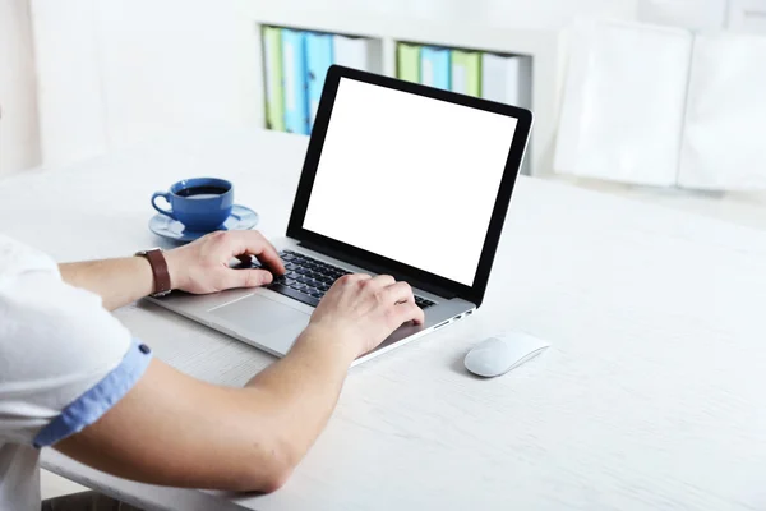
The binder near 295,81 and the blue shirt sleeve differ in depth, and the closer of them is the blue shirt sleeve.
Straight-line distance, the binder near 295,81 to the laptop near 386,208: 1.86 m.
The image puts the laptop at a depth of 1.99 m.
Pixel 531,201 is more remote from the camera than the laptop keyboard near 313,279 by 0.31 m.
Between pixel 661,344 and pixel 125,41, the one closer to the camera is pixel 661,344.
